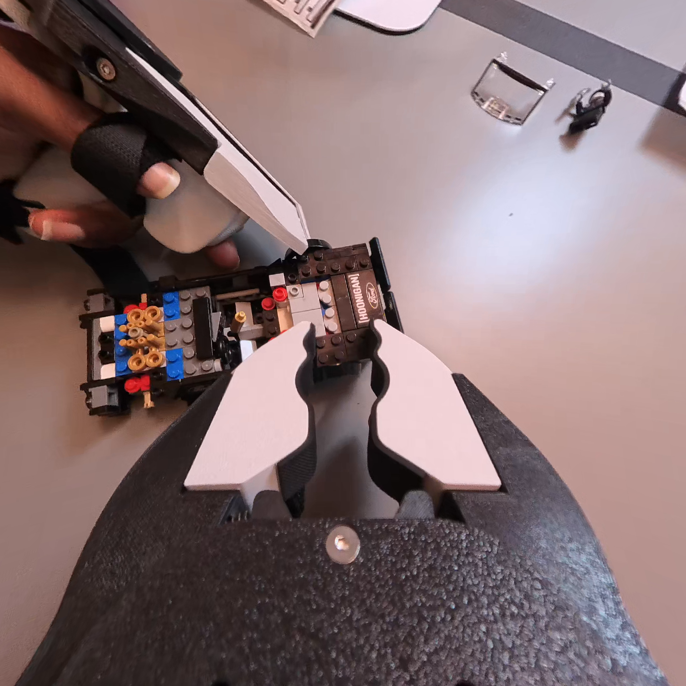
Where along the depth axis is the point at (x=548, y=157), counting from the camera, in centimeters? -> The camera is 21.3 cm from the point at (x=548, y=157).
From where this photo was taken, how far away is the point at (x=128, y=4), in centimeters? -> Roughly 24.5 cm from the viewpoint.
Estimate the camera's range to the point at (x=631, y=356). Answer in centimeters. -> The depth is 17.5 cm.
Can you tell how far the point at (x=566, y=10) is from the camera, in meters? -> 0.255 m, roughly.
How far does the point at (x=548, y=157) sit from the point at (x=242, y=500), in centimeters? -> Estimated: 28.7 cm.
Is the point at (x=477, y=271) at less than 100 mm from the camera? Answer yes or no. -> no
